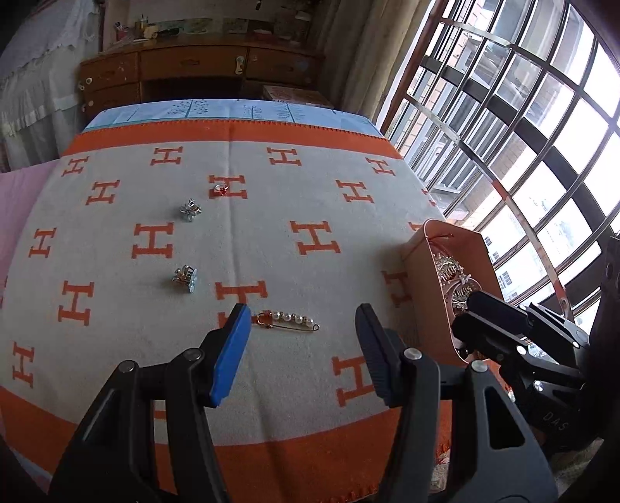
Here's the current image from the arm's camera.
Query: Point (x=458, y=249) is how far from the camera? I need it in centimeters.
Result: about 29.9 centimeters
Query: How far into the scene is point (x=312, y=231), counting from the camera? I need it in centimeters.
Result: about 26.8 centimeters
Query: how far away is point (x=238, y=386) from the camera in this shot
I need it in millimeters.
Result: about 157 millimeters
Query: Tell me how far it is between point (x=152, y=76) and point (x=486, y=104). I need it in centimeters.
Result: about 130.0 centimeters
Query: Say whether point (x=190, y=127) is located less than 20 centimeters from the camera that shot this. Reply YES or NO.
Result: NO
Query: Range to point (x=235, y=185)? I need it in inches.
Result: about 11.1 inches
